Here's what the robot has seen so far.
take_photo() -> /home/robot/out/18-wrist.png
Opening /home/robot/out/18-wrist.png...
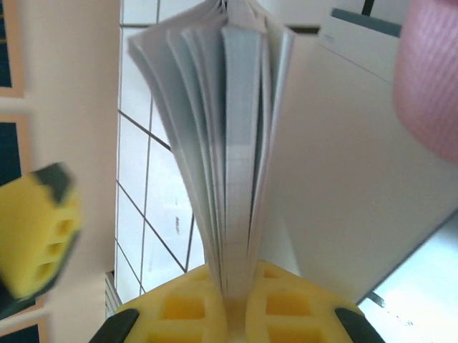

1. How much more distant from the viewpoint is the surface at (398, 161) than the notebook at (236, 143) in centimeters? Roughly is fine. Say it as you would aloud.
Five centimetres.
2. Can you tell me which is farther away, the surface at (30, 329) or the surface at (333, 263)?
The surface at (30, 329).
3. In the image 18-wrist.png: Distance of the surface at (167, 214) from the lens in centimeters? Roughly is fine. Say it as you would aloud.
Twenty-seven centimetres.
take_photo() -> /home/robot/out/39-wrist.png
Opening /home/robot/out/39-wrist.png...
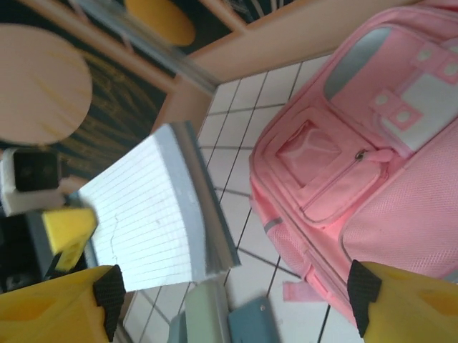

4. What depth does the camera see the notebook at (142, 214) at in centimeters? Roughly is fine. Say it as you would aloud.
Nineteen centimetres.
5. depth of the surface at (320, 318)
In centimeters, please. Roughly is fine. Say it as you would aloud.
Thirty-six centimetres.
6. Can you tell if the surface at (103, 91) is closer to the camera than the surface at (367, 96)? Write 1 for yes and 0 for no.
0
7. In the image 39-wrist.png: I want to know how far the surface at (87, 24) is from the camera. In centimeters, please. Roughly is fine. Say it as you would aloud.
Sixty-seven centimetres.
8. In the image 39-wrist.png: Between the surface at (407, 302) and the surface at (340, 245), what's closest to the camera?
The surface at (407, 302).
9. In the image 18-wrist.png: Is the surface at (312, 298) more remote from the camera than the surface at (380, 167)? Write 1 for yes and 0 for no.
0
